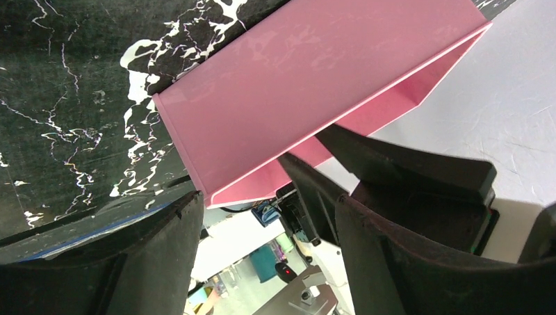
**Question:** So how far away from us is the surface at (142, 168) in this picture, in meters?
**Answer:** It's roughly 0.267 m from the lens.

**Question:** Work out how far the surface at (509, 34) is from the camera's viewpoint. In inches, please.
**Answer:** 18.6 in.

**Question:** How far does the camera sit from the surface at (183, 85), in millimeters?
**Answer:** The depth is 172 mm.

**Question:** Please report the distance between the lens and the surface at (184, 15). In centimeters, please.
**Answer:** Estimated at 13.8 cm.

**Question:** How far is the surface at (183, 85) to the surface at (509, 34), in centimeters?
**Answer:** ~53.3 cm

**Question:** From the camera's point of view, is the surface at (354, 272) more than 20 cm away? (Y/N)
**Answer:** N.

